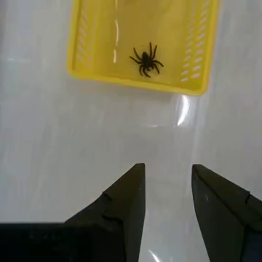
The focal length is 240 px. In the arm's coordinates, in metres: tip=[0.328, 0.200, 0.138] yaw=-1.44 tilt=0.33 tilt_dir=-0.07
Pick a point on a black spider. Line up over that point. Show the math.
Black spider: pixel (146, 59)
Spot straight below the gripper: (149, 148)
Offset right in the picture ~ -0.003 m
Offset up in the picture ~ 0.090 m
Picture right, in the arm's axes = (cos(yaw), sin(yaw)) = (cos(-1.44), sin(-1.44)) = (0.130, -0.991)
Picture up, in the arm's axes = (-sin(yaw), cos(yaw)) = (0.991, 0.130)
Move = offset right * picture right + offset up * picture up = -0.003 * (0.130, -0.991) + 0.090 * (0.991, 0.130) = (0.089, 0.015) m
New position = tip + move = (0.328, 0.200) + (0.089, 0.015) = (0.417, 0.215) m
Length of the move = sqrt(0.089**2 + 0.015**2) = 0.090 m
Lined up to begin with (within 0.02 m)? 0.090 >= 0.02, so no
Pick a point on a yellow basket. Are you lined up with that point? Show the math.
Yellow basket: pixel (88, 44)
Spot straight below the gripper: (149, 148)
Offset right in the picture ~ -0.058 m
Offset up in the picture ~ 0.098 m
Picture right, in the arm's axes = (cos(yaw), sin(yaw)) = (cos(-1.44), sin(-1.44)) = (0.130, -0.991)
Picture up, in the arm's axes = (-sin(yaw), cos(yaw)) = (0.991, 0.130)
Move = offset right * picture right + offset up * picture up = -0.058 * (0.130, -0.991) + 0.098 * (0.991, 0.130) = (0.090, 0.070) m
New position = tip + move = (0.328, 0.200) + (0.090, 0.070) = (0.418, 0.270) m
Length of the move = sqrt(0.090**2 + 0.070**2) = 0.114 m
Lined up (within 0.02 m)? 0.114 >= 0.02, so no
